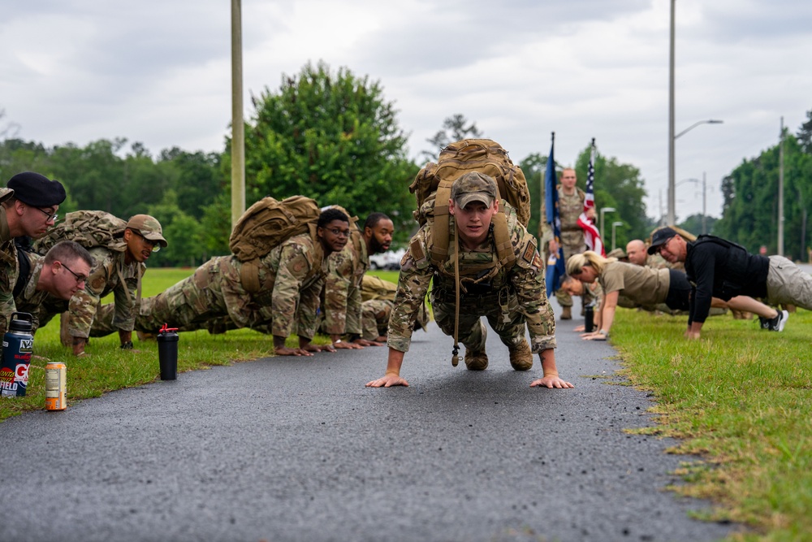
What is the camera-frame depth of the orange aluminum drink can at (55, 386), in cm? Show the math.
Edges: (55, 362), (55, 410)
Actual size across the line of sight ≈ 32.6 cm
Size in pixels = 410 − 362 = 48 px
Focal length ≈ 900 px
Distance from the camera = focal length × actual size ÷ size in pixels = 900 × 32.6 ÷ 48 = 611.2 cm
